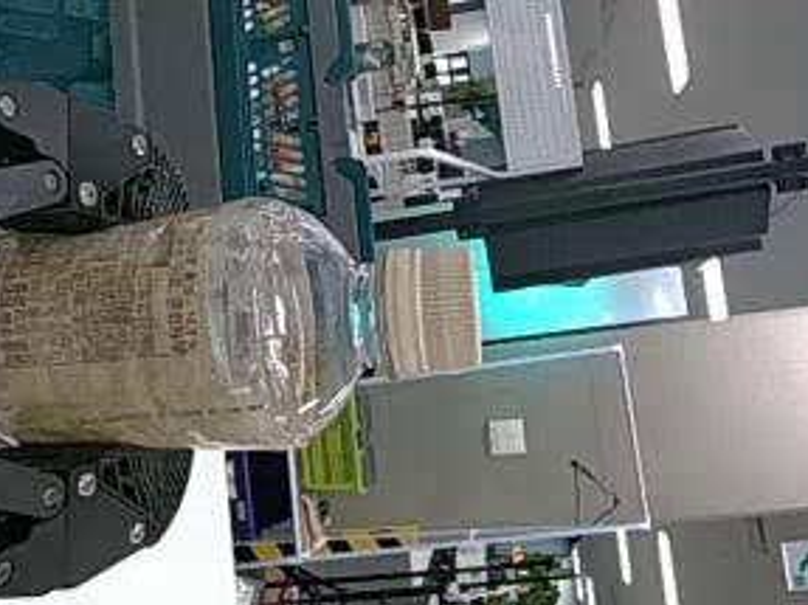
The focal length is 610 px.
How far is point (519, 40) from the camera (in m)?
1.605
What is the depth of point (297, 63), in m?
0.582
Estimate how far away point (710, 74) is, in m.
3.753
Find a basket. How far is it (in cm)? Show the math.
Position in the image: (282, 83)
Opposite edges: (218, 112), (313, 104)
Size in pixels = sqrt((313 - 218)^2 + (112 - 104)^2) = 95 px
Real size: about 9.3 cm
Depth = focal length * real size / size in pixels = 610 * 9.3 / 95 = 59.7 cm
